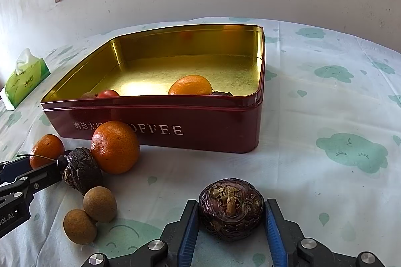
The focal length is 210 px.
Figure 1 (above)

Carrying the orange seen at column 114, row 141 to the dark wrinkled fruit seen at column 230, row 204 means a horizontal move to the right in the frame.
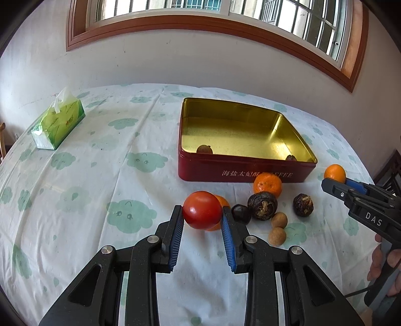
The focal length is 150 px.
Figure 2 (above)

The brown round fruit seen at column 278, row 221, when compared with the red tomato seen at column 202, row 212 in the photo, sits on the right.
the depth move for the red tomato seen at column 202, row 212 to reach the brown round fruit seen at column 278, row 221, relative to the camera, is farther
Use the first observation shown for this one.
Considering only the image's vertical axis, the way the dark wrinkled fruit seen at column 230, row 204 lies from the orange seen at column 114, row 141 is down.
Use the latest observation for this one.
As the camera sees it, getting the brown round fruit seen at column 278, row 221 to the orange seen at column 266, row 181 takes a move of 0.4 inches to the left, 1.9 inches up and 0.9 inches forward.
